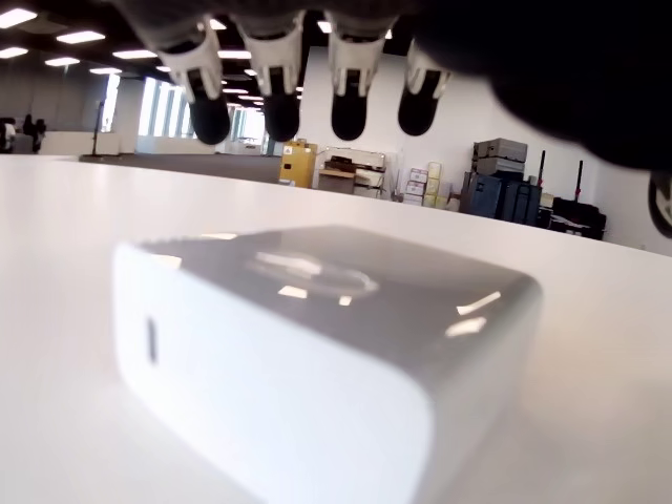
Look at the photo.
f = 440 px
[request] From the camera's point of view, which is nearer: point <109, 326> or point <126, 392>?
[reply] Point <126, 392>.
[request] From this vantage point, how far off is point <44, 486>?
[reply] Approximately 43 millimetres.
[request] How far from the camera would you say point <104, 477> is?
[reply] Approximately 51 millimetres.
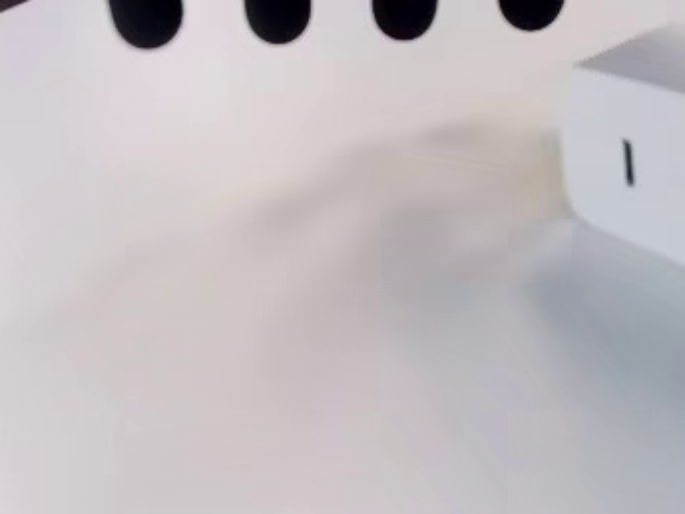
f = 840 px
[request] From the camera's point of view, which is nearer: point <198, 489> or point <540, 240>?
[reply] Point <198, 489>.
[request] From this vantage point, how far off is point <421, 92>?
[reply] Approximately 206 millimetres.
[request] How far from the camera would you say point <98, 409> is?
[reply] Approximately 124 millimetres.
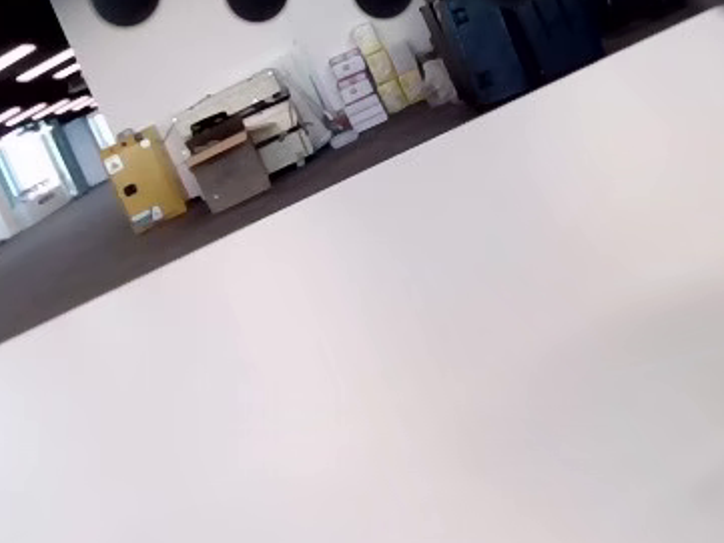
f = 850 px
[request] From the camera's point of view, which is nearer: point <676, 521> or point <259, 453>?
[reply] Point <676, 521>.
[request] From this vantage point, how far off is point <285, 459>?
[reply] Approximately 211 millimetres.
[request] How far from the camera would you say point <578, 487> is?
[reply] Approximately 144 millimetres.
